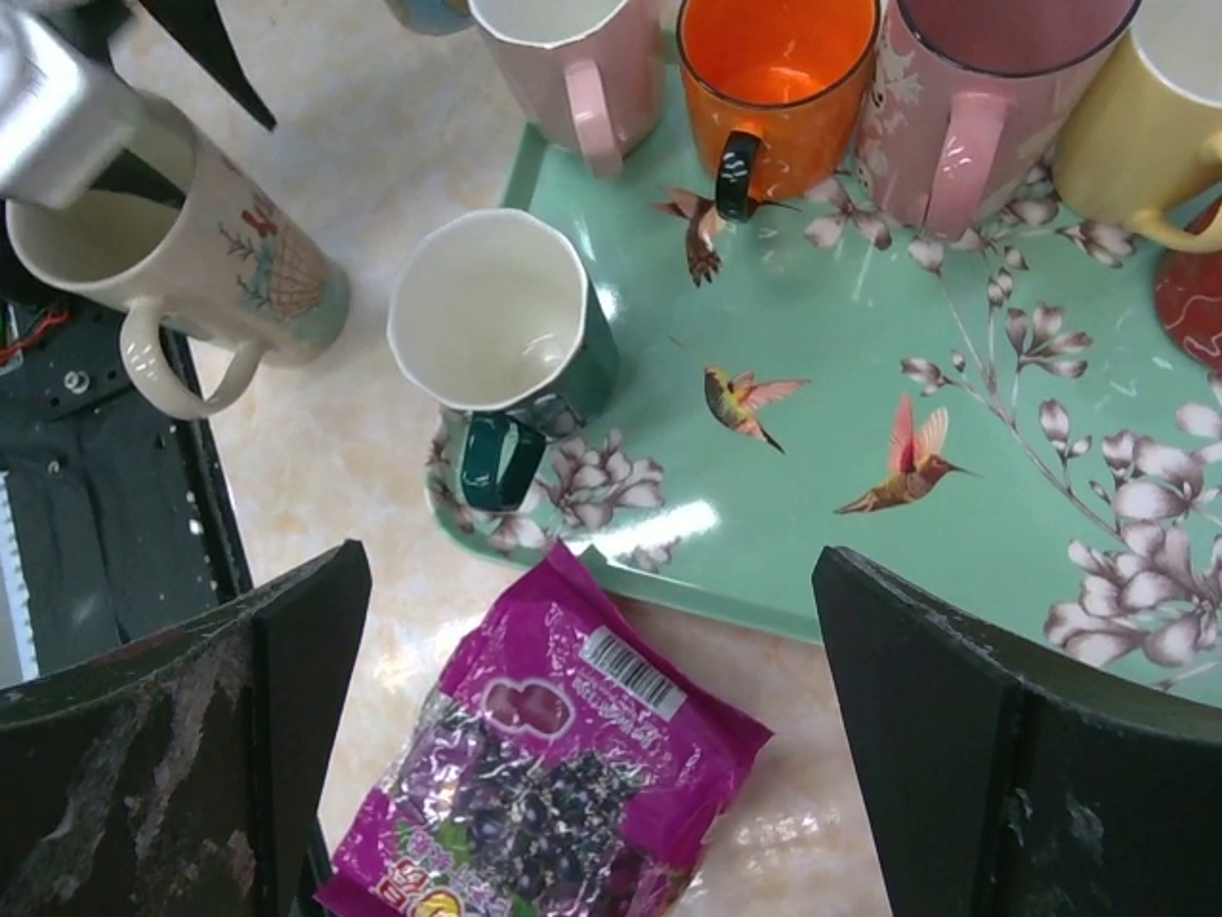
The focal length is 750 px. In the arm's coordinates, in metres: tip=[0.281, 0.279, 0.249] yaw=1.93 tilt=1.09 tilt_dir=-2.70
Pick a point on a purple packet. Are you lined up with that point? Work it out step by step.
Purple packet: pixel (566, 774)
Spot straight below the gripper: (666, 602)
Gap right in the image ≈ -0.038 m
Gap up in the image ≈ -0.071 m
Image right, in the arm's axes = (cos(yaw), sin(yaw)) = (cos(1.93), sin(1.93)) = (-0.352, 0.936)
Image up, in the arm's axes = (-sin(yaw), cos(yaw)) = (-0.936, -0.352)
Move = gap right * image right + gap up * image up = -0.038 * (-0.352, 0.936) + (-0.071) * (-0.936, -0.352) = (0.080, -0.011) m
New position = tip + move = (0.281, 0.279) + (0.080, -0.011) = (0.361, 0.268) m
Distance to move = sqrt(0.080^2 + (-0.011)^2) = 0.081 m
Lined up (within 0.02 m)? 0.081 >= 0.02, so no
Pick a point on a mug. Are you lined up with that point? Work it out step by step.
Mug: pixel (499, 329)
Spot straight below the gripper: (666, 602)
Gap right in the image ≈ -0.076 m
Gap up in the image ≈ 0.128 m
Image right, in the arm's axes = (cos(yaw), sin(yaw)) = (cos(1.93), sin(1.93)) = (-0.352, 0.936)
Image up, in the arm's axes = (-sin(yaw), cos(yaw)) = (-0.936, -0.352)
Move = gap right * image right + gap up * image up = -0.076 * (-0.352, 0.936) + 0.128 * (-0.936, -0.352) = (-0.093, -0.116) m
New position = tip + move = (0.281, 0.279) + (-0.093, -0.116) = (0.188, 0.163) m
Distance to move = sqrt((-0.093)^2 + (-0.116)^2) = 0.149 m
Lined up (within 0.02 m)? 0.149 >= 0.02, so no
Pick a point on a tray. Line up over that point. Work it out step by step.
Tray: pixel (1020, 333)
Spot straight below the gripper: (666, 602)
Gap right in the image ≈ 0.176 m
Gap up in the image ≈ 0.128 m
Image right, in the arm's axes = (cos(yaw), sin(yaw)) = (cos(1.93), sin(1.93)) = (-0.352, 0.936)
Image up, in the arm's axes = (-sin(yaw), cos(yaw)) = (-0.936, -0.352)
Move = gap right * image right + gap up * image up = 0.176 * (-0.352, 0.936) + 0.128 * (-0.936, -0.352) = (-0.182, 0.120) m
New position = tip + move = (0.281, 0.279) + (-0.182, 0.120) = (0.099, 0.399) m
Distance to move = sqrt((-0.182)^2 + 0.120^2) = 0.218 m
Lined up already (within 0.02 m)? 0.218 >= 0.02, so no
